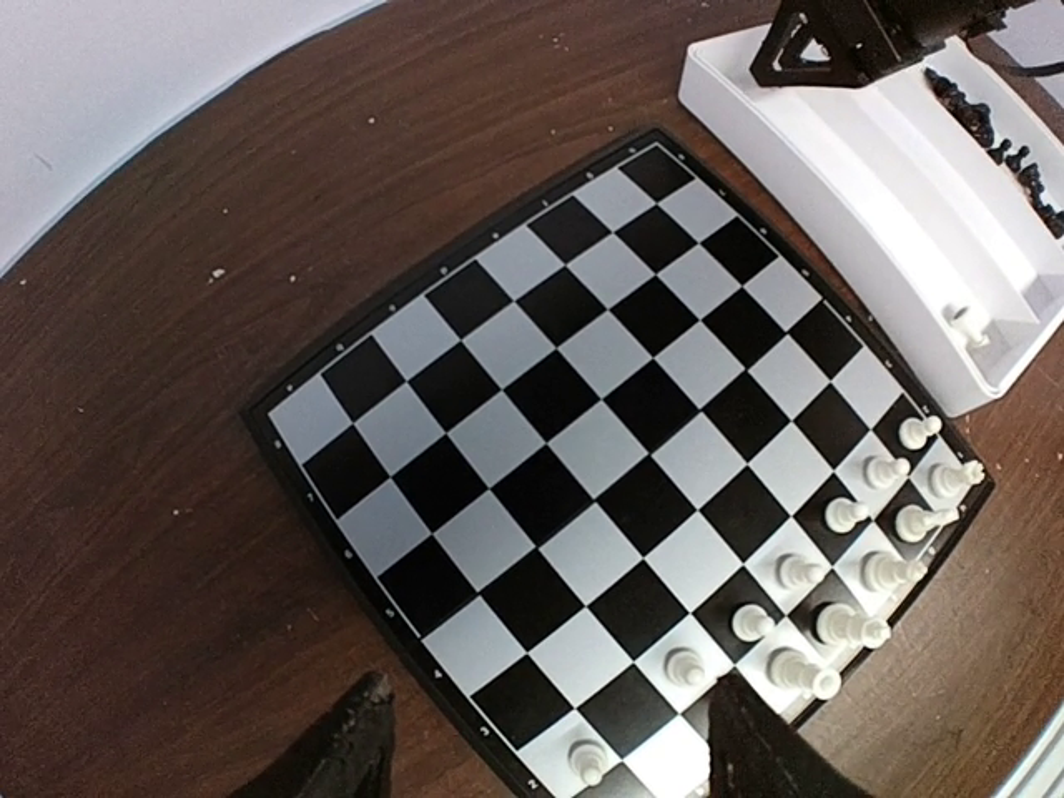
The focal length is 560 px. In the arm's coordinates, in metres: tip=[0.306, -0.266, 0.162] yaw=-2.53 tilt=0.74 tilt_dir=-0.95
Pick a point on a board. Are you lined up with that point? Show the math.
Board: at (559, 453)
Spot straight below the gripper: (555, 642)
Error right in the picture ~ 0.001 m
Error up in the picture ~ 0.081 m
Picture right, in the arm's axes = (cos(yaw), sin(yaw)) = (cos(-2.53), sin(-2.53)) = (-0.819, -0.574)
Picture up, in the arm's axes = (-sin(yaw), cos(yaw)) = (0.574, -0.819)
Move = error right * picture right + error up * picture up = 0.001 * (-0.819, -0.574) + 0.081 * (0.574, -0.819) = (0.046, -0.067) m
New position = tip + move = (0.306, -0.266) + (0.046, -0.067) = (0.352, -0.333) m
Length of the move = sqrt(0.046**2 + (-0.067)**2) = 0.081 m
Lined up (within 0.02 m)? 0.081 >= 0.02, so no
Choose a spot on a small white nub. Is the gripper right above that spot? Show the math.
Small white nub: at (752, 622)
Spot straight below the gripper: (555, 642)
Error right in the picture ~ 0.080 m
Error up in the picture ~ 0.006 m
Picture right, in the arm's axes = (cos(yaw), sin(yaw)) = (cos(-2.53), sin(-2.53)) = (-0.819, -0.574)
Picture up, in the arm's axes = (-sin(yaw), cos(yaw)) = (0.574, -0.819)
Move = error right * picture right + error up * picture up = 0.080 * (-0.819, -0.574) + 0.006 * (0.574, -0.819) = (-0.062, -0.051) m
New position = tip + move = (0.306, -0.266) + (-0.062, -0.051) = (0.244, -0.317) m
Length of the move = sqrt((-0.062)**2 + (-0.051)**2) = 0.080 m
Lined up (within 0.02 m)? 0.080 >= 0.02, so no
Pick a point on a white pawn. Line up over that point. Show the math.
White pawn: at (792, 672)
Spot straight below the gripper: (555, 642)
Error right in the picture ~ 0.100 m
Error up in the picture ~ -0.018 m
Picture right, in the arm's axes = (cos(yaw), sin(yaw)) = (cos(-2.53), sin(-2.53)) = (-0.819, -0.574)
Picture up, in the arm's axes = (-sin(yaw), cos(yaw)) = (0.574, -0.819)
Move = error right * picture right + error up * picture up = 0.100 * (-0.819, -0.574) + (-0.018) * (0.574, -0.819) = (-0.092, -0.043) m
New position = tip + move = (0.306, -0.266) + (-0.092, -0.043) = (0.214, -0.309) m
Length of the move = sqrt((-0.092)**2 + (-0.043)**2) = 0.102 m
Already lined up (within 0.02 m)? 0.102 >= 0.02, so no
